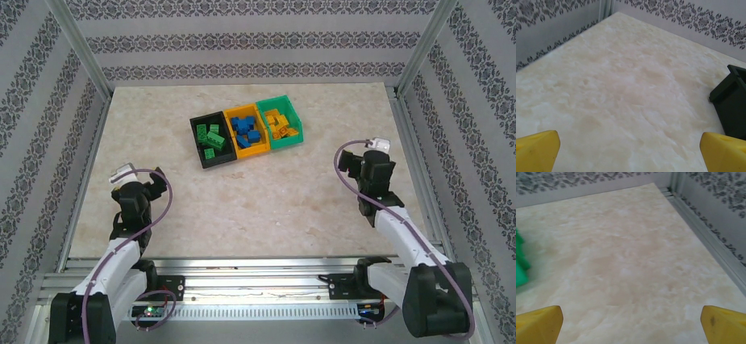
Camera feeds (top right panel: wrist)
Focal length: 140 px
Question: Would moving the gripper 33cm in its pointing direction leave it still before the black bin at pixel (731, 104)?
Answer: No.

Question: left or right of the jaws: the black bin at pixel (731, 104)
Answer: right

